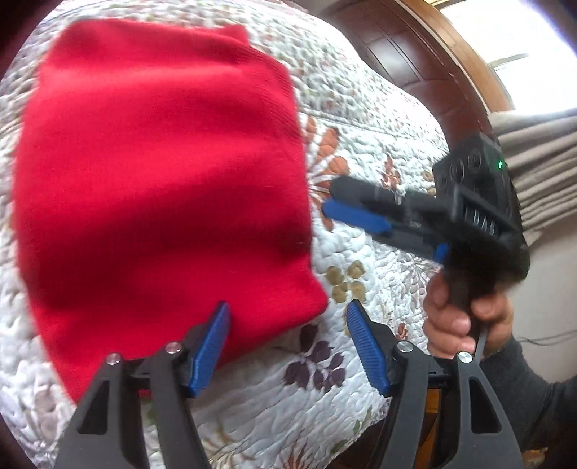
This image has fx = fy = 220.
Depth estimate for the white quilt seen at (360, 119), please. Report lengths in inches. 11.2
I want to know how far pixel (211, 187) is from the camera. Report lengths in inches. 4.6
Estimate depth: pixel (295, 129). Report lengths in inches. 6.4
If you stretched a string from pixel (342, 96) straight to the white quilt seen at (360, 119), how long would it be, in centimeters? 5.2
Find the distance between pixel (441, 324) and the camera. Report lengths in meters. 0.140
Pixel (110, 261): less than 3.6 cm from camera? no
